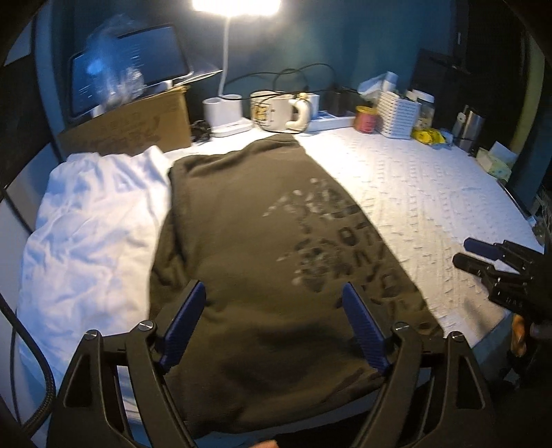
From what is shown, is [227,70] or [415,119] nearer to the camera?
[227,70]

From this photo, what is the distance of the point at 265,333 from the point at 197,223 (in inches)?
4.72

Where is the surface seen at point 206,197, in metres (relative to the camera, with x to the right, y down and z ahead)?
(-0.075, -0.034, 0.225)

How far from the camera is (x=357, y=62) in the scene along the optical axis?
0.362m

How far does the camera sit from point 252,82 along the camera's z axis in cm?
39.7

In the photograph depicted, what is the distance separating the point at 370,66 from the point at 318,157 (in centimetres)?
31.9

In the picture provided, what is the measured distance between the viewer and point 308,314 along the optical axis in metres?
0.153

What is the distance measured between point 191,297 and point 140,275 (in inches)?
4.27

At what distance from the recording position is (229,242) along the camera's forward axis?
0.638 feet

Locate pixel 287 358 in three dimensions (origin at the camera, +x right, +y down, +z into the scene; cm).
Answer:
(1.0, 9.2, 13.2)

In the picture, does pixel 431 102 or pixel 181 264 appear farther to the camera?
pixel 431 102

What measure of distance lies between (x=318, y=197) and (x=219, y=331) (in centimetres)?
18.0

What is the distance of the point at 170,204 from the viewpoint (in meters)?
0.233

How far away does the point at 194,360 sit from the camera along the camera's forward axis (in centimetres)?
12.6

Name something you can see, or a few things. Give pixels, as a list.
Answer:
- braided black cable (33,348)

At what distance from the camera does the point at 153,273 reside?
168 millimetres

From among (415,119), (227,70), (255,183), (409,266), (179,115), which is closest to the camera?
(409,266)

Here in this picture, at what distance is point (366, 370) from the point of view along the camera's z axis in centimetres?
12.2
